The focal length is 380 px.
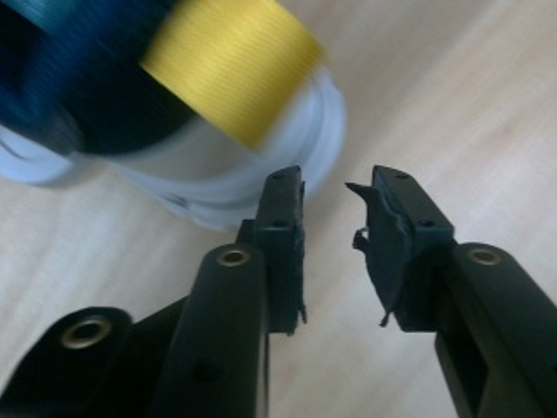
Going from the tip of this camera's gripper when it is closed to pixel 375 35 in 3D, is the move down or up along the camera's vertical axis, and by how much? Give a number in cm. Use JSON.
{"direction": "up", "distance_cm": 7.5}

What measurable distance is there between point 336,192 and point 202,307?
0.109 meters

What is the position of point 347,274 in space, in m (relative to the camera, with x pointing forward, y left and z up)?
(0.161, -0.030, -0.028)

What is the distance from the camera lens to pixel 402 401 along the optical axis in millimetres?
154

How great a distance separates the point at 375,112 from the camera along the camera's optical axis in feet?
0.548

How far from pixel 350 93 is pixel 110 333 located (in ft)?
0.464

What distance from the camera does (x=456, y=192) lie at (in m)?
0.161

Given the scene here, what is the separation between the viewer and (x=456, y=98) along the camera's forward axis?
0.165m

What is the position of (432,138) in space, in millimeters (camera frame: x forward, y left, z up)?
(164, -69, 32)

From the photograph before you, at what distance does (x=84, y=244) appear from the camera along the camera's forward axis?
17.0 cm

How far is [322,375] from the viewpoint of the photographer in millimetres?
157

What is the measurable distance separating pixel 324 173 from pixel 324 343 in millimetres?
73

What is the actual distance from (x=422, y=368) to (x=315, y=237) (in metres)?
0.071

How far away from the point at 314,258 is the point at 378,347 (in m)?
0.046

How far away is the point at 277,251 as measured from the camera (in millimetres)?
83

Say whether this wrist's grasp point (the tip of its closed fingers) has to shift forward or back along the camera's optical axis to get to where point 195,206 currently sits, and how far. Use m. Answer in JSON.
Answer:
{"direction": "forward", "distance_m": 0.056}

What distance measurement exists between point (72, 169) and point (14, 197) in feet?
0.101

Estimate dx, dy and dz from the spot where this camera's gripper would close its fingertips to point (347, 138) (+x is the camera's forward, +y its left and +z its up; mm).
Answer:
(60, -17, 27)

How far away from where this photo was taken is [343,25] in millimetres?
172

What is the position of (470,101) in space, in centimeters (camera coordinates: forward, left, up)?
(16.5, -8.8, 4.9)

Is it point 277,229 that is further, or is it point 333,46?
point 333,46

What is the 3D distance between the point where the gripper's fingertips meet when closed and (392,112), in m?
0.080

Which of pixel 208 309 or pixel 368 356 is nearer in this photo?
pixel 208 309

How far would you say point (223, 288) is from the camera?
0.228 ft
